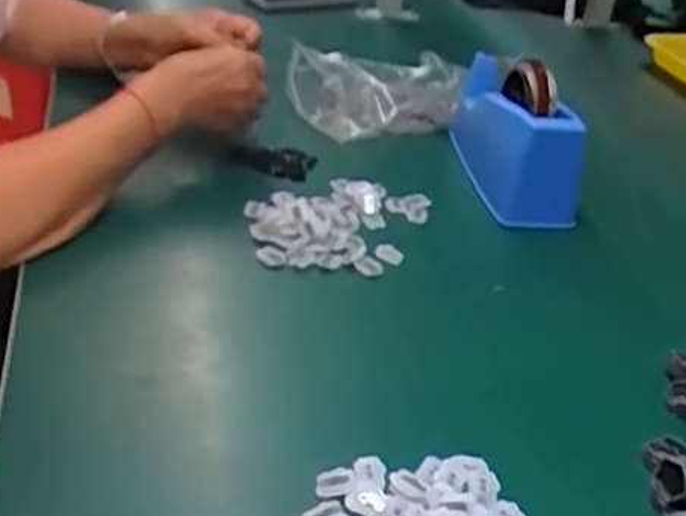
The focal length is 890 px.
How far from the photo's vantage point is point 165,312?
59.7 cm

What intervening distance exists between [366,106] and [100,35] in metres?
0.267

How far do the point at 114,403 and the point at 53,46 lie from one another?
50.5cm

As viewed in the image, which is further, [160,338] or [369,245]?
[369,245]

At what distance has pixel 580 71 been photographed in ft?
4.310

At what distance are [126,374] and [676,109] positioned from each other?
92.9cm

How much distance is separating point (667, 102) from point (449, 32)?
0.331 metres

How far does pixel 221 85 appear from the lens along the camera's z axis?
0.755m

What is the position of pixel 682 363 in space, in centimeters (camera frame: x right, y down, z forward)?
(22.6, 7.0, 58.4)

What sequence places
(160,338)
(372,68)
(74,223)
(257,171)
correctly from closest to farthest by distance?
(160,338), (74,223), (257,171), (372,68)

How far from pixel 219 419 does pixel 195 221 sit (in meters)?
0.215

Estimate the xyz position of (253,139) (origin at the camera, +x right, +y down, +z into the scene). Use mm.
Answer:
(-81, -106, 807)

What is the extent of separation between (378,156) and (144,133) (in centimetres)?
23.1

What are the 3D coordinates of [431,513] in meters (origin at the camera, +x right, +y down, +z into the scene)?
(0.046, 0.132, 0.455)

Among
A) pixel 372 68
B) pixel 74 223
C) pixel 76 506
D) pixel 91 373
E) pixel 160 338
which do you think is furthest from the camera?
pixel 372 68

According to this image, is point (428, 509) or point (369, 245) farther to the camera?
point (369, 245)

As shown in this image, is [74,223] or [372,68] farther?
[372,68]

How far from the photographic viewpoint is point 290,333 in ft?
2.017

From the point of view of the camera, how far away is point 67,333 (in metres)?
0.539

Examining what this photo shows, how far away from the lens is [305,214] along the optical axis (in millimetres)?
690

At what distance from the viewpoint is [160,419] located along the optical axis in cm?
51.4

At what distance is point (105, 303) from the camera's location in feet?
1.912

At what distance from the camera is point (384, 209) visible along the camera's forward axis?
2.441 feet
